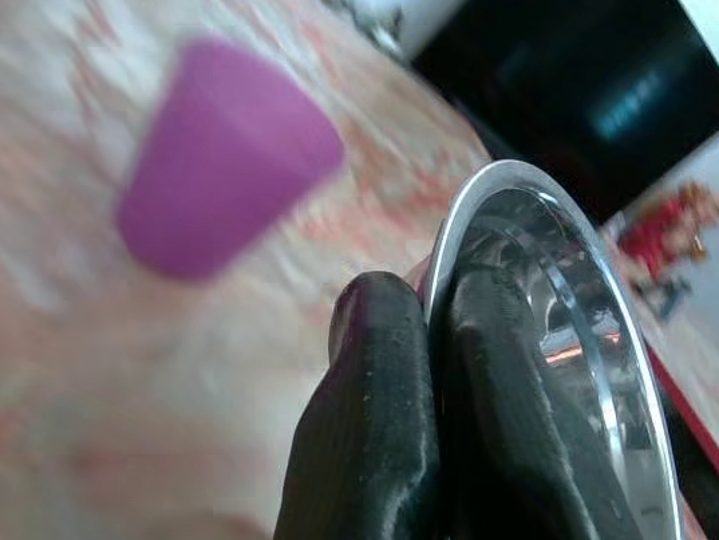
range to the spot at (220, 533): 0.177 m
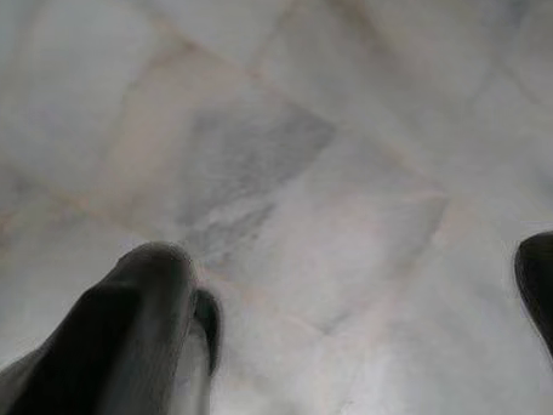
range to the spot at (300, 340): 0.626 m
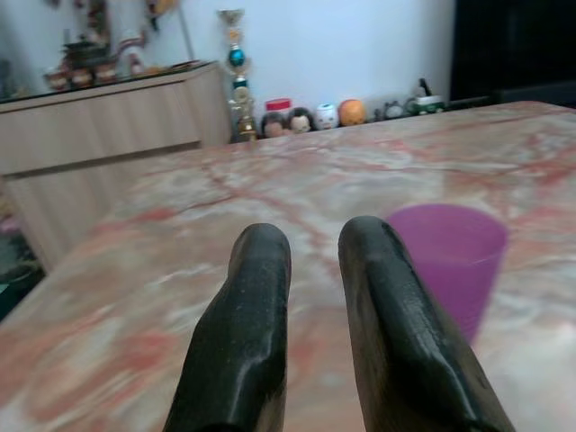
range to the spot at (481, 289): 0.207 m
